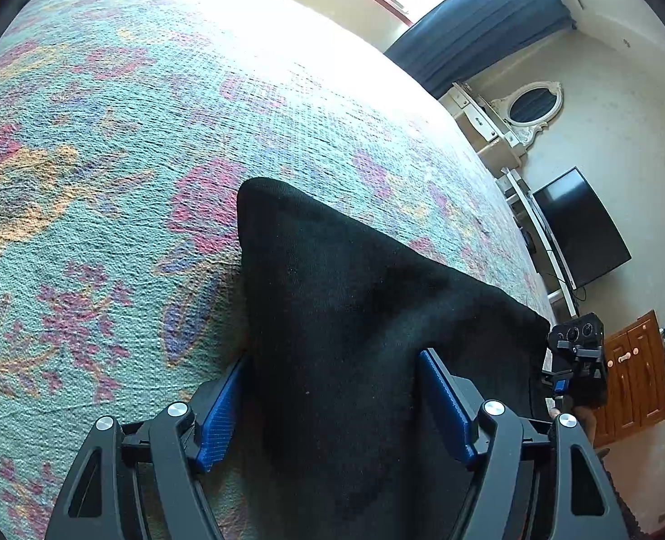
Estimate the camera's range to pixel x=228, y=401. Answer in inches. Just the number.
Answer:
3.3
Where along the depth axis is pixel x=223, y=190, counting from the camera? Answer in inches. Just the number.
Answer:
6.0
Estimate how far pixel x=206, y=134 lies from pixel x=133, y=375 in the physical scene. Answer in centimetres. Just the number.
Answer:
15.8
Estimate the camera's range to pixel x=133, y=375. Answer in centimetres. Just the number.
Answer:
8.3
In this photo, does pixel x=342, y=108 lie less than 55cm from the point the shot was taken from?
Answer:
yes
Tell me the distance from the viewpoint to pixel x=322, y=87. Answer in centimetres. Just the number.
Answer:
33.2
